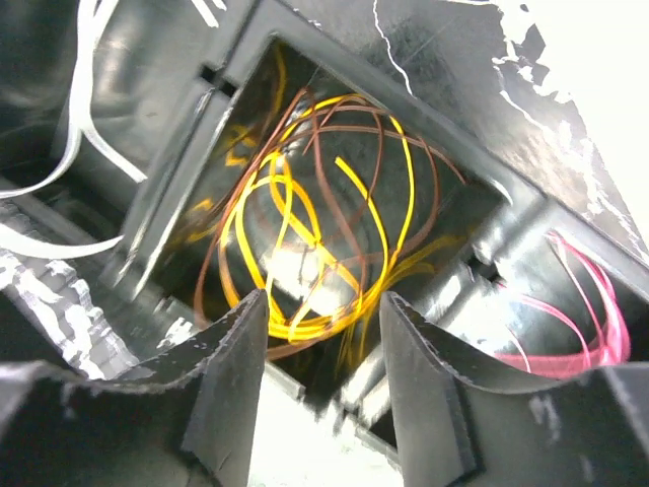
Between pixel (115, 353) and pixel (366, 357), which is further from where the shot was taken?
Answer: Pixel (115, 353)
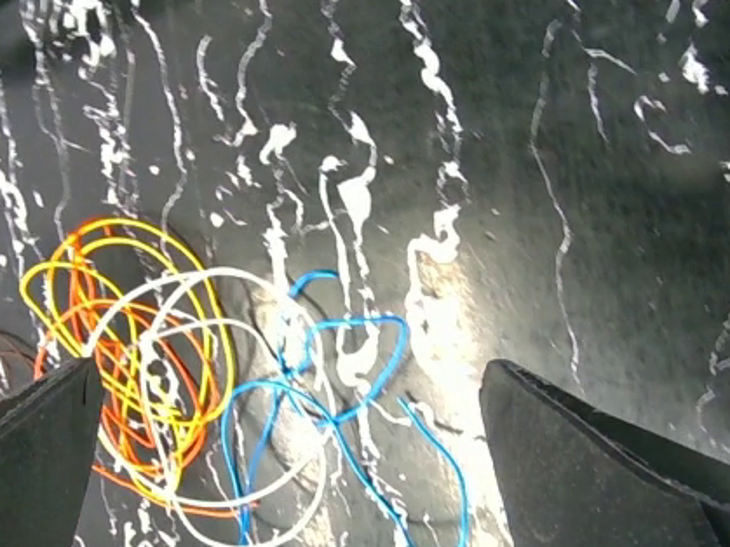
Between pixel (478, 237) and pixel (291, 361), which is further from where the shot was taken?
Answer: Pixel (291, 361)
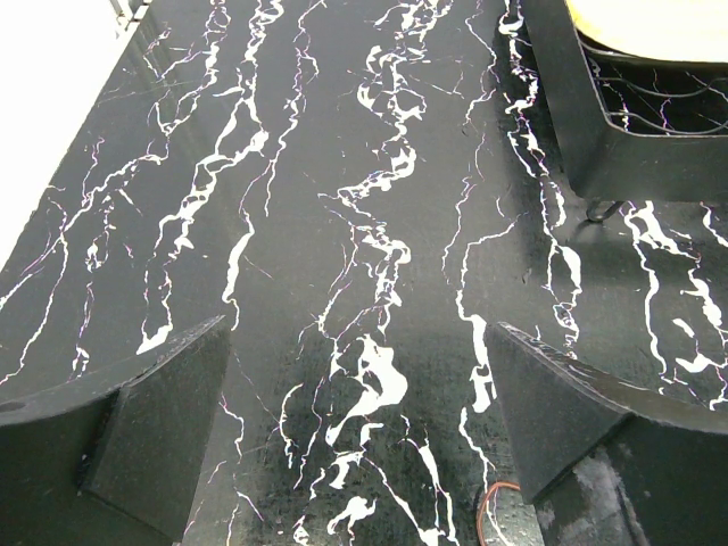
Between pixel (211, 191) and pixel (703, 374), which is further from where the shot was taken?
Answer: Pixel (211, 191)
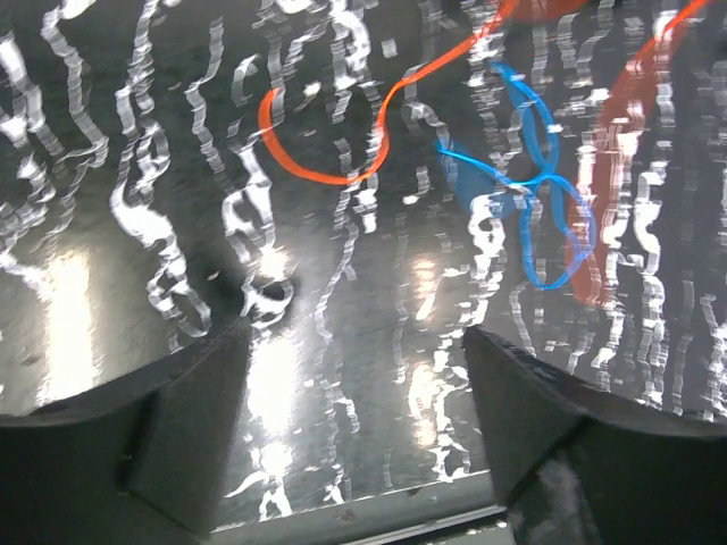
Between pixel (575, 404) and pixel (541, 137), which is further from where the shot was taken?
Answer: Pixel (541, 137)
